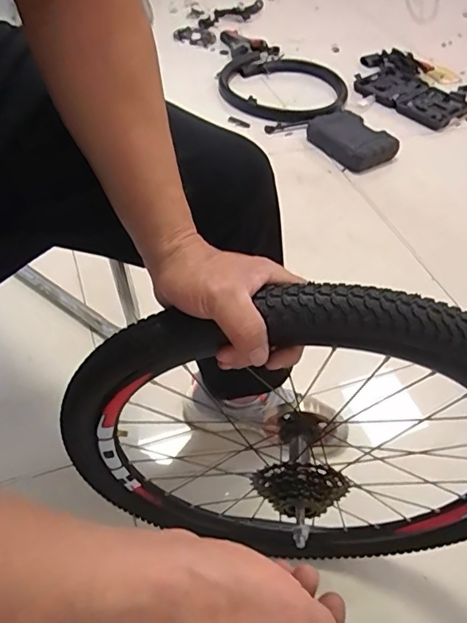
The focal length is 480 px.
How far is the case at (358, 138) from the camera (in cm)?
151.3
